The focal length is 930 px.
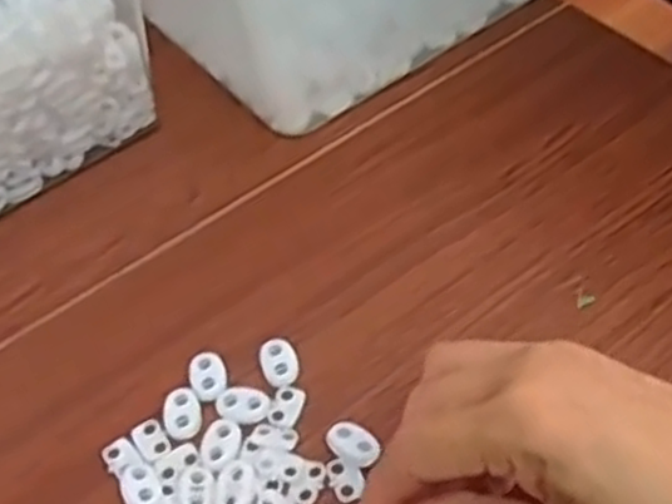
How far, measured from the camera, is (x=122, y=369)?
1.339ft

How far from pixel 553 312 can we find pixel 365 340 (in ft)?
0.28

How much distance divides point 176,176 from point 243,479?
0.18 metres

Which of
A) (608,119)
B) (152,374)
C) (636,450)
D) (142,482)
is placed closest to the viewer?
(636,450)

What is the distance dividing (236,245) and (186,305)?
0.04 meters

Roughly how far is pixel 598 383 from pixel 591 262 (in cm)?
14.5

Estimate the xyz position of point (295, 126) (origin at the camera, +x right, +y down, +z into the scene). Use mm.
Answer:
(-22, -67, 491)

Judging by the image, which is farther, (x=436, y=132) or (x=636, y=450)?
(x=436, y=132)

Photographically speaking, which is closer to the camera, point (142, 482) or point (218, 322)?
point (142, 482)

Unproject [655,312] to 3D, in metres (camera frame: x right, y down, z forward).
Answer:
(0.140, 0.027, 0.410)

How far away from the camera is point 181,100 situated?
1.684ft

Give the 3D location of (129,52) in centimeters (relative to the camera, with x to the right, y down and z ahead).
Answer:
(-10.4, -10.1, 46.6)

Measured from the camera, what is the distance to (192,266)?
0.44m

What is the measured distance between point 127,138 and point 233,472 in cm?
20.8

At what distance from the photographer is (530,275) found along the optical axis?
425 millimetres

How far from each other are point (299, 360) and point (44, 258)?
0.14 m

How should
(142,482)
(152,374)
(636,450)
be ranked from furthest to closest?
(152,374) → (142,482) → (636,450)

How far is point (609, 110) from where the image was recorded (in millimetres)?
480

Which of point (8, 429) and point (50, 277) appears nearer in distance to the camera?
point (8, 429)

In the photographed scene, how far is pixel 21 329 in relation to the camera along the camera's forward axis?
0.42m

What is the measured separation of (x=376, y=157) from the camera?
469mm

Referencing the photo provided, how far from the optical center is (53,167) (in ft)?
1.56

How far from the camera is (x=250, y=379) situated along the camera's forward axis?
0.39 m
